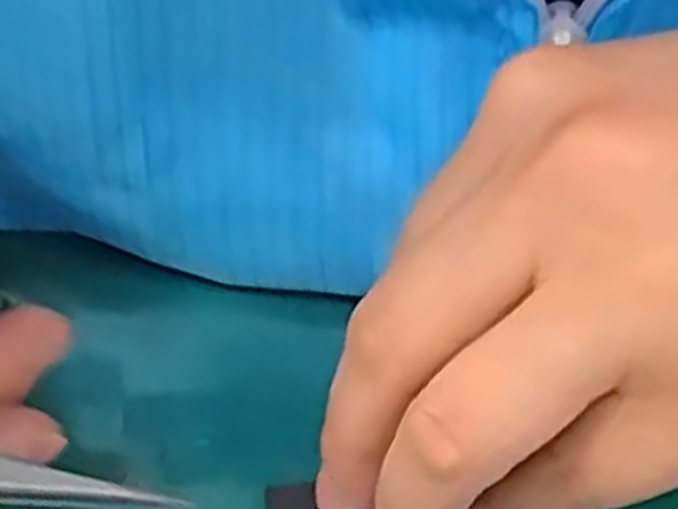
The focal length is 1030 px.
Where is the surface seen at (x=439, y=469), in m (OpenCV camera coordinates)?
(0.016, 0.034, 0.163)

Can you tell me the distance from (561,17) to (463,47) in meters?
0.022

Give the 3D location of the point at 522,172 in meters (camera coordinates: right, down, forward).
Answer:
(0.028, -0.012, 0.158)

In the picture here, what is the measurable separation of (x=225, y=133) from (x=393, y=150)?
37mm

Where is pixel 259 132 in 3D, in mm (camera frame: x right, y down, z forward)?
(-17, -26, 224)

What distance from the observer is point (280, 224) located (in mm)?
229

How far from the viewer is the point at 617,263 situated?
14.8 centimetres

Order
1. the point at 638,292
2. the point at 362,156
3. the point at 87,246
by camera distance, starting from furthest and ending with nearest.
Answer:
1. the point at 87,246
2. the point at 362,156
3. the point at 638,292

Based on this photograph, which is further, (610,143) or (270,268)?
(270,268)

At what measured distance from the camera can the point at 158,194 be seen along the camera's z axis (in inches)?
8.96

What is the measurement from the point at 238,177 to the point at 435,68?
0.049 metres

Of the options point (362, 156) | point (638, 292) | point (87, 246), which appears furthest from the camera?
point (87, 246)

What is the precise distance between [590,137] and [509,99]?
0.074ft

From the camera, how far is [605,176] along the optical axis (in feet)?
0.488

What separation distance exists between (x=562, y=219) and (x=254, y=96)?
0.090m

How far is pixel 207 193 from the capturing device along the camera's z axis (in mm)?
228

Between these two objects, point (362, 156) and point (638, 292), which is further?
point (362, 156)

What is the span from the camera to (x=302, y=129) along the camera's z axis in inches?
8.76

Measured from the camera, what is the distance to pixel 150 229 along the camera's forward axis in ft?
0.770

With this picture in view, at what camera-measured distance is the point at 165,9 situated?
21.6cm

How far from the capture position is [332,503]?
0.204 metres
